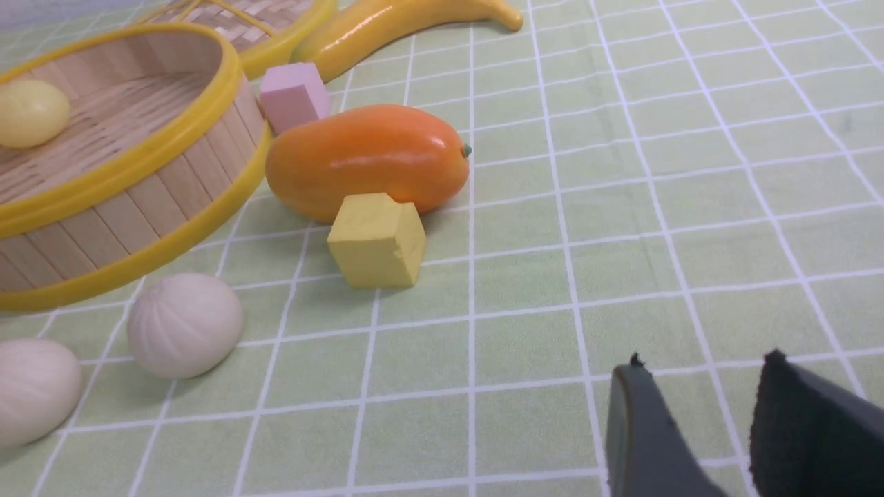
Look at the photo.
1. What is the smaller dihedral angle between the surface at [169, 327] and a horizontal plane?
Around 41°.
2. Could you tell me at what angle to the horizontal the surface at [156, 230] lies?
Around 90°.
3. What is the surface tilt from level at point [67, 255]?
Around 88°.
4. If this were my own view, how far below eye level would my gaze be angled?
Around 42°.
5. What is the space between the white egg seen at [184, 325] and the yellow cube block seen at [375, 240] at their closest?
Around 5 cm.
